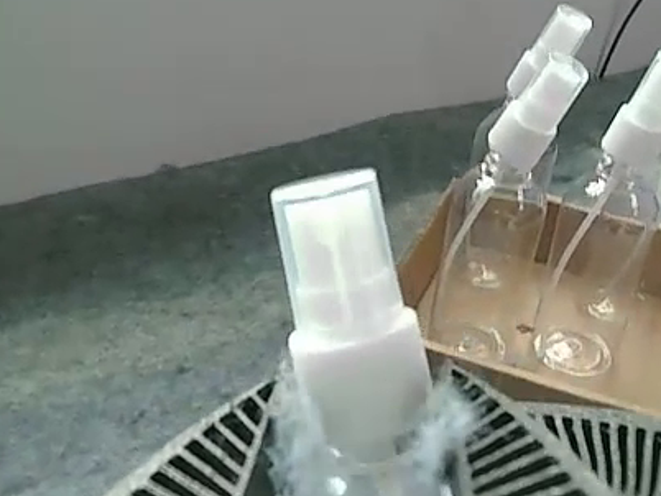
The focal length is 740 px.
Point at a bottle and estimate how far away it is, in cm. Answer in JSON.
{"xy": [495, 212], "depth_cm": 31.1}
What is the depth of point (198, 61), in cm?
47.0
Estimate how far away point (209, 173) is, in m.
0.498
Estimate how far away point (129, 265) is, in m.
0.411
